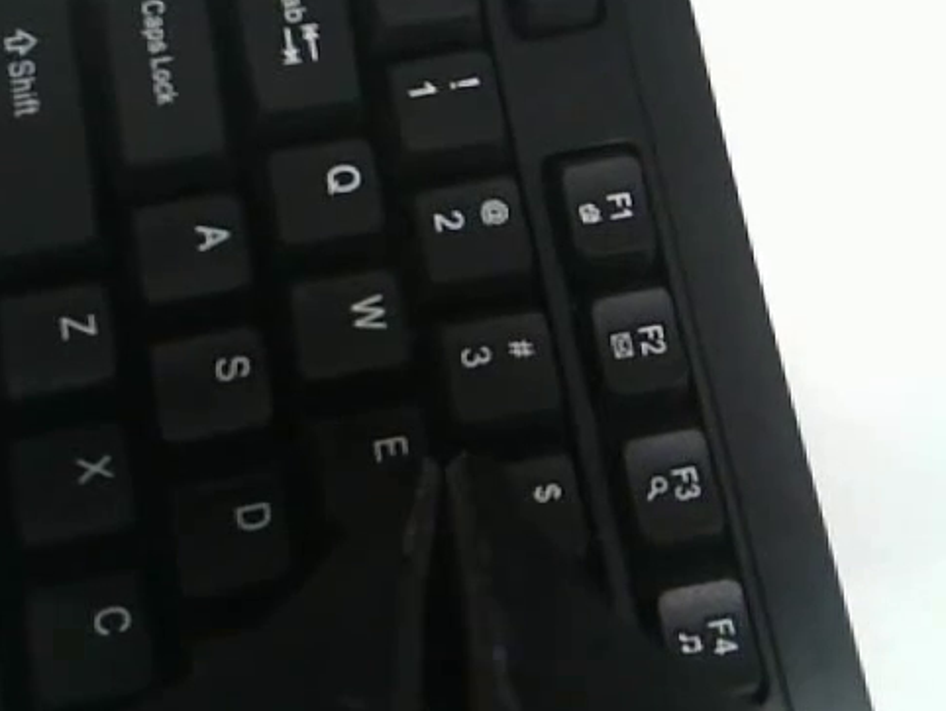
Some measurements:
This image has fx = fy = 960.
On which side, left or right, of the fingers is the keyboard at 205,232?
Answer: Left
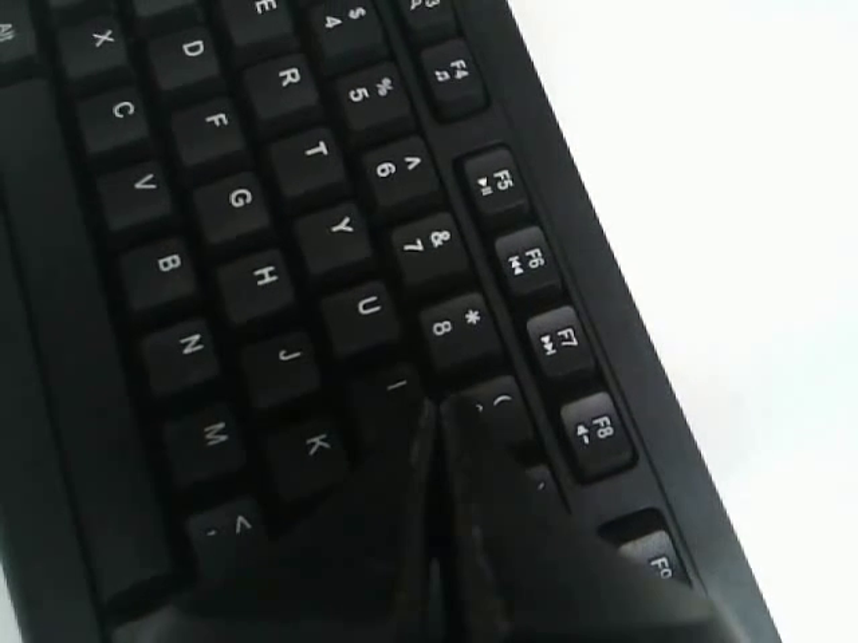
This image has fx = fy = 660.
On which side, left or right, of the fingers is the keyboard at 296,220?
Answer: Left
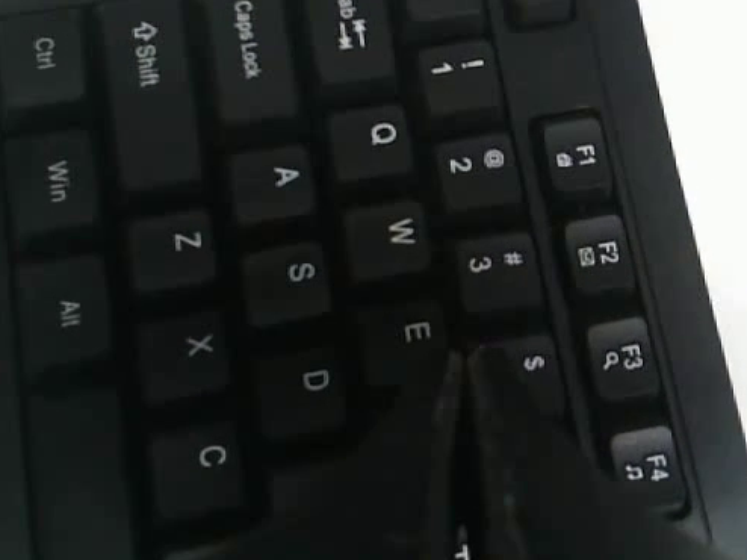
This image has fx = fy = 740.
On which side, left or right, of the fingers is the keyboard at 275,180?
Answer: Left
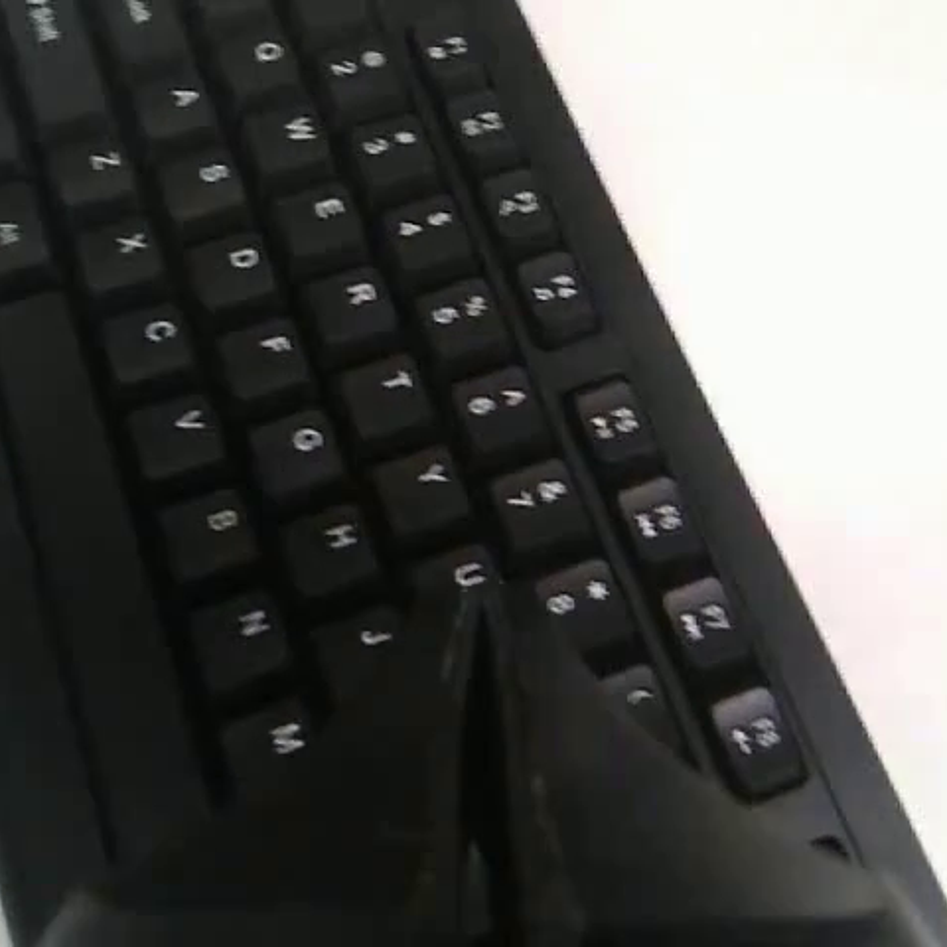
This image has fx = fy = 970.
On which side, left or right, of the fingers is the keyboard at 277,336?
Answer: Left
